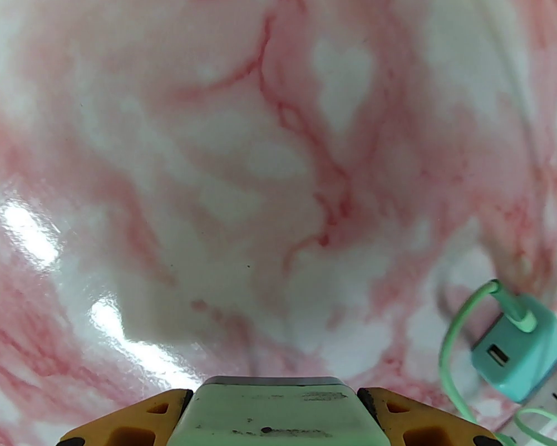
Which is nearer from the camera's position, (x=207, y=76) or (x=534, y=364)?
(x=207, y=76)

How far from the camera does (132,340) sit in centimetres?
9.9

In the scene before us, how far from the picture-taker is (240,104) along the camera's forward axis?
0.083 m

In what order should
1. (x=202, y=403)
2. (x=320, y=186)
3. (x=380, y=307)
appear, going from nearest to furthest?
(x=202, y=403) < (x=320, y=186) < (x=380, y=307)

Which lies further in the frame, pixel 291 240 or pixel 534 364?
pixel 534 364

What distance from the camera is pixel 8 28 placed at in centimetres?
6.0

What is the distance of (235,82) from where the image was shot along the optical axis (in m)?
0.081

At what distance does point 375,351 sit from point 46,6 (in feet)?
0.471

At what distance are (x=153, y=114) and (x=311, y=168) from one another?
0.133ft

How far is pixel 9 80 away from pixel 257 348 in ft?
0.335

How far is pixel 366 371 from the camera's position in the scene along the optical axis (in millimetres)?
127

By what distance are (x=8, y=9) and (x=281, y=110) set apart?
7.5 cm

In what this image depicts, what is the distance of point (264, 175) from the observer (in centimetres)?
9.1

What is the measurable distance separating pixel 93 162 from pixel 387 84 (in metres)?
0.075

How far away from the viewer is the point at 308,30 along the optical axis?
8.0cm

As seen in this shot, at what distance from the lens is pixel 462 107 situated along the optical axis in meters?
0.097

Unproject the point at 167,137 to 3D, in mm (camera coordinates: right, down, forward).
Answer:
(-25, -19, 82)

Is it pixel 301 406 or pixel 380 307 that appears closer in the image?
pixel 301 406

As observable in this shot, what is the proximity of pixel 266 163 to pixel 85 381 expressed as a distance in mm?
88

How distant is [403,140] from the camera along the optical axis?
0.316 feet

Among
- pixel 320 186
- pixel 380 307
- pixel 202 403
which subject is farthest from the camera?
pixel 380 307

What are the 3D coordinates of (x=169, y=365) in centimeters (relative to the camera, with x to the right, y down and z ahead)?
(-3.3, 4.3, 10.5)

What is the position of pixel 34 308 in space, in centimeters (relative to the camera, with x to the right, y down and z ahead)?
(-6.9, 2.4, 8.8)
